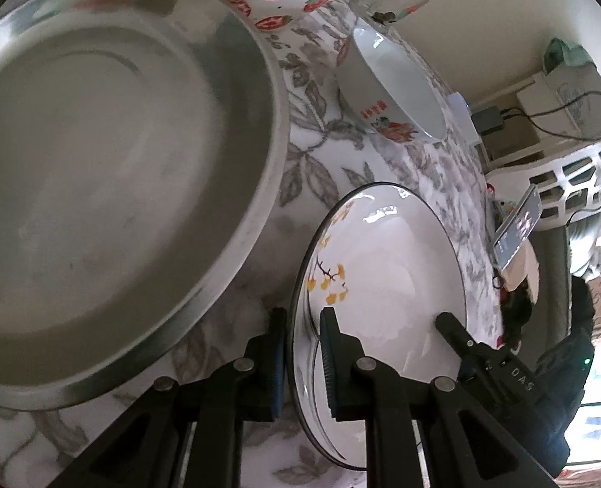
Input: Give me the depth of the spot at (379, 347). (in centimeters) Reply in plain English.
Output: The spot at (379, 347) appears at a camera distance of 15.9 centimeters.
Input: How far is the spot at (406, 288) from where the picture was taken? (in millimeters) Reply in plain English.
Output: The depth of the spot at (406, 288) is 182 millimeters.
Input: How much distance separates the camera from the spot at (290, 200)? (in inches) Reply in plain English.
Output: The spot at (290, 200) is at a depth of 5.6 inches.
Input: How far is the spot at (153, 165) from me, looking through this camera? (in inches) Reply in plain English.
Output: The distance from the camera to the spot at (153, 165) is 3.9 inches.
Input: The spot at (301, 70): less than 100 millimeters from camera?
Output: no
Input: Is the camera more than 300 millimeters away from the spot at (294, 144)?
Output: no
